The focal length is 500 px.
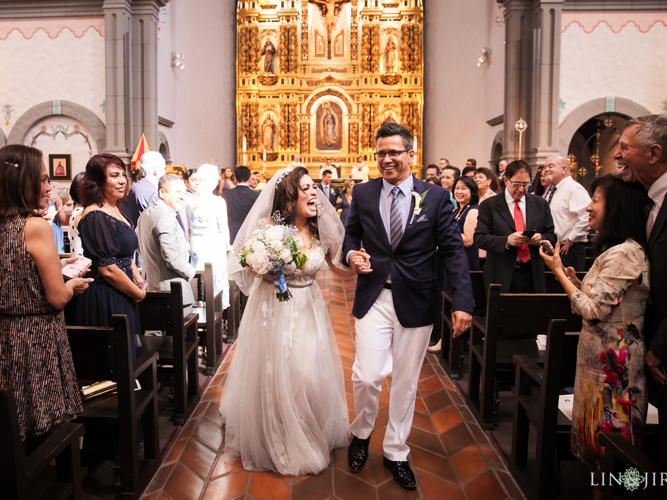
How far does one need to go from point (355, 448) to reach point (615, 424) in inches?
53.7

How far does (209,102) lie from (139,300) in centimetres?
1249

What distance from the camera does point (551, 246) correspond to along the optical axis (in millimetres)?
2467

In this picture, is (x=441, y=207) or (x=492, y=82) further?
(x=492, y=82)

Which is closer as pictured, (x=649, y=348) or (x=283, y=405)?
(x=649, y=348)

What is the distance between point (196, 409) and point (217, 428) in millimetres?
360

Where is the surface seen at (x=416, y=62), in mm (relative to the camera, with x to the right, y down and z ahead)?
(2579, -5863, 15546)

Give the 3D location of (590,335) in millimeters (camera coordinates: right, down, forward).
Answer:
(1141, 381, 2222)

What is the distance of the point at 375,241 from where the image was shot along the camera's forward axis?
277cm

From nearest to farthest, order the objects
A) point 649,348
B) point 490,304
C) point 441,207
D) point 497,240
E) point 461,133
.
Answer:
point 649,348, point 441,207, point 490,304, point 497,240, point 461,133

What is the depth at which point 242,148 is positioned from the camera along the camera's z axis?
49.8 ft

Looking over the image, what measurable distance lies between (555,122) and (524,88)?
2.91ft

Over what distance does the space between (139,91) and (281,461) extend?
869 centimetres

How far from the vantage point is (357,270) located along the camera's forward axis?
2.67 metres

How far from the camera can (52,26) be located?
30.9ft

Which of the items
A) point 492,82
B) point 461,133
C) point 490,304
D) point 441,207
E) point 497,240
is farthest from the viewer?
point 461,133

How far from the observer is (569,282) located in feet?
7.60

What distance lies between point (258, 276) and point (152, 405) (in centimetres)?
95

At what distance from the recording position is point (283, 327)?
294cm

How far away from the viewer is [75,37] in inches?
372

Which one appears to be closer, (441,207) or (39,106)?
(441,207)

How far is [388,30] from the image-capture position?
15.7m

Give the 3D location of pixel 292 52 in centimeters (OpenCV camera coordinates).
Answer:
(-131, -624, 1571)
